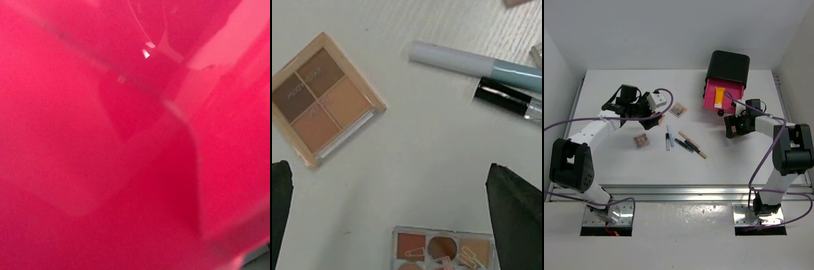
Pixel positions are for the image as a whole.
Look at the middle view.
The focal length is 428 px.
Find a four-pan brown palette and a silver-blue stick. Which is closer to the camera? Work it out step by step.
Four-pan brown palette: pixel (319, 99), depth ≈ 29.3 cm
Silver-blue stick: pixel (507, 71), depth ≈ 26.6 cm
Depths: 26.6 < 29.3
Closer to the camera: silver-blue stick
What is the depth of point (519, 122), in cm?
27.5
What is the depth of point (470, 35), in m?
0.28
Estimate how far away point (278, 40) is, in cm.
30.4
